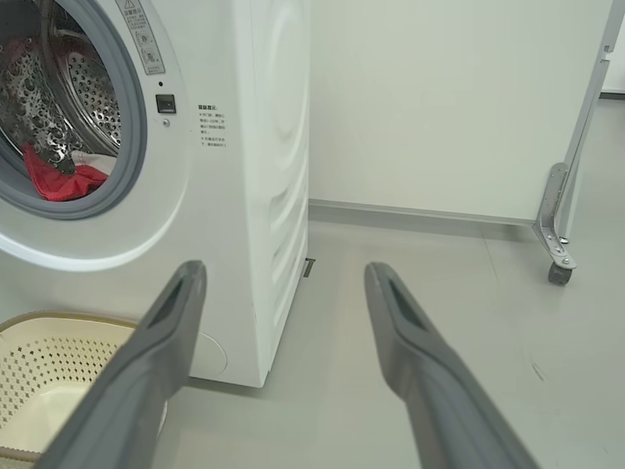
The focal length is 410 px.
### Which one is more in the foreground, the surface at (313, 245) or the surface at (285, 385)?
the surface at (285, 385)

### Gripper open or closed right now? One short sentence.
The gripper is open.

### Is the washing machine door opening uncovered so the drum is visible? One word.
Yes

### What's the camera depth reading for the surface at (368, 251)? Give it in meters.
1.078 metres

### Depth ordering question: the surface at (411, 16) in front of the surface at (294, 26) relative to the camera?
no

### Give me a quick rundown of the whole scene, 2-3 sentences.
A white front-loading washing machine is on the left, with red and white fabric in its metal drum and a cream perforated basket on the floor in front. A white panel on a metal frame with a caster stands behind it to the right, on a light grey floor. Two grey gripper fingers come in from the bottom of the view.

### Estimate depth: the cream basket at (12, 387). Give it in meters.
0.568 metres

